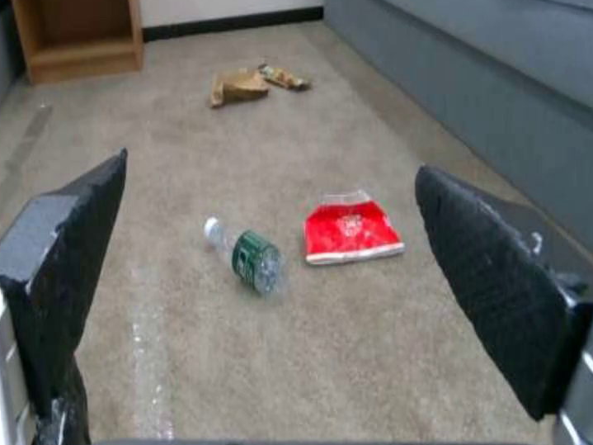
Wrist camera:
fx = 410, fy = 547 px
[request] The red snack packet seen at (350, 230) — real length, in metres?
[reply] The estimate for the length of the red snack packet seen at (350, 230) is 0.154 m.
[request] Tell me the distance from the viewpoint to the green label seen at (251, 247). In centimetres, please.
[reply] The green label seen at (251, 247) sits 63.9 cm from the camera.
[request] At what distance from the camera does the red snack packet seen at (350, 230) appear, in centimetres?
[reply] From where the picture was taken, the red snack packet seen at (350, 230) is about 70.9 cm away.
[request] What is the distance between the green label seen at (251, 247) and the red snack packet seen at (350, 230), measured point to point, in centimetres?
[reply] Straight-line distance, the green label seen at (251, 247) to the red snack packet seen at (350, 230): 18.9 cm.
